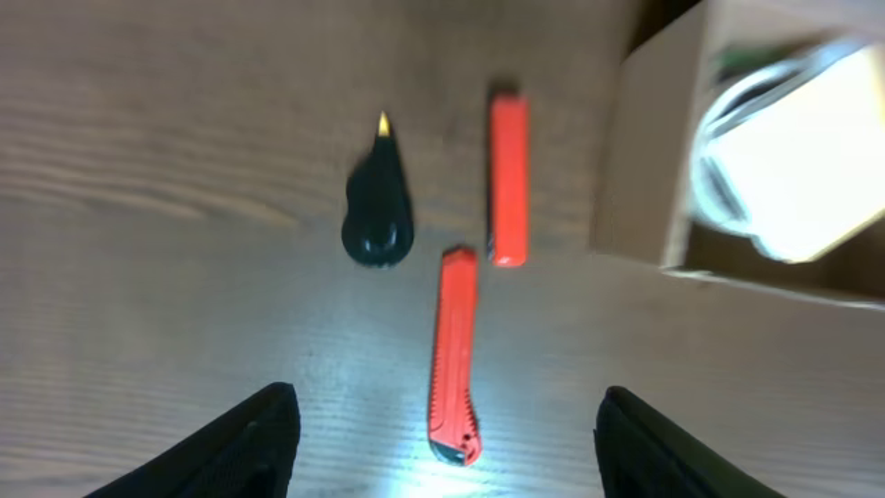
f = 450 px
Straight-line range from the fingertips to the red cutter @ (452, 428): 23 cm.
